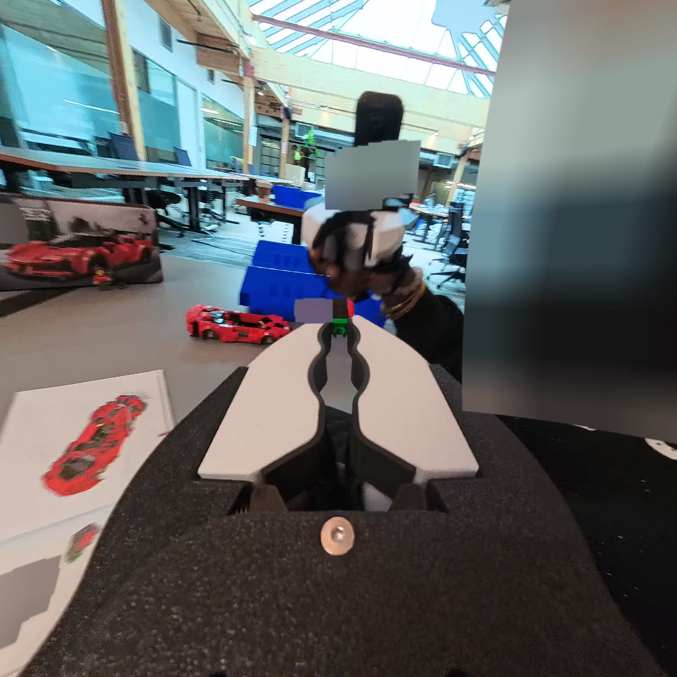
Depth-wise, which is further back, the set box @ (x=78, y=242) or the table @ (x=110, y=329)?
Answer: the set box
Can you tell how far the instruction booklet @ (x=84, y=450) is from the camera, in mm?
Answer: about 249 mm
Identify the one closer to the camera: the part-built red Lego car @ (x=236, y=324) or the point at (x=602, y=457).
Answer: the point at (x=602, y=457)
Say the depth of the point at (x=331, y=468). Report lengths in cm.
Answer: about 25.4 cm
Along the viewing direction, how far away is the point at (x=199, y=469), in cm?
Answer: about 6.5 cm
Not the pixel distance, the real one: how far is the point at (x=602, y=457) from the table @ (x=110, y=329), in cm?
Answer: about 59.6 cm
